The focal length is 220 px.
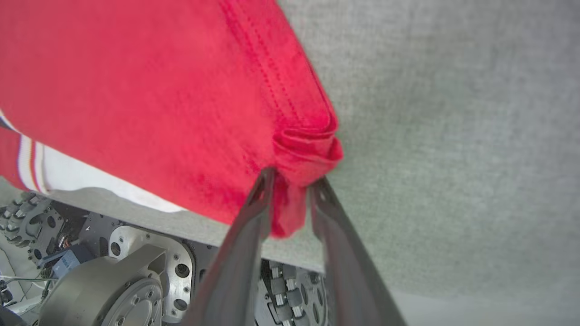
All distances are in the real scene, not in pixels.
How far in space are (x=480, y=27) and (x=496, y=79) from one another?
0.02 meters

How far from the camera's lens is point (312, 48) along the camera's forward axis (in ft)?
0.29

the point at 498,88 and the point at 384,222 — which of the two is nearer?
the point at 498,88

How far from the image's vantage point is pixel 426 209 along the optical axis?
10.1cm

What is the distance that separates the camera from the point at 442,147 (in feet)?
0.29

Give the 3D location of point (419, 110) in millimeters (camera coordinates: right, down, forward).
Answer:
(53, -19, 88)

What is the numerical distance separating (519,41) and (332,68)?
0.07m

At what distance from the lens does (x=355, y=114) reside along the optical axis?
0.09 m

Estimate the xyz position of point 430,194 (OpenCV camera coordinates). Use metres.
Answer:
(0.064, 0.016, 0.098)

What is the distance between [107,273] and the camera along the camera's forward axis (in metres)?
0.29

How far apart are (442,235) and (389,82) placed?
7.6 cm

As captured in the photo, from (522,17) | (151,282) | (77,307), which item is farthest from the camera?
(151,282)

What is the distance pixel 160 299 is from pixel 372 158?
425mm

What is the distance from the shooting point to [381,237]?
0.356 feet

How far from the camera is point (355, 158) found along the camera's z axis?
9.9cm

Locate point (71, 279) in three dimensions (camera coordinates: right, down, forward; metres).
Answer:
(-0.284, 0.159, 0.272)

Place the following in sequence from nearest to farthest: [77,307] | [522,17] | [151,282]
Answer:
[522,17], [77,307], [151,282]

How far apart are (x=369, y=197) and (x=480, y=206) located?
0.156 ft

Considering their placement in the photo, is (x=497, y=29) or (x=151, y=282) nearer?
(x=497, y=29)

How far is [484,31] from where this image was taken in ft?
0.25

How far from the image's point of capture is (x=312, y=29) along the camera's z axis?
3.44 inches

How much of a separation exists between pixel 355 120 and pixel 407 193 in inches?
1.65
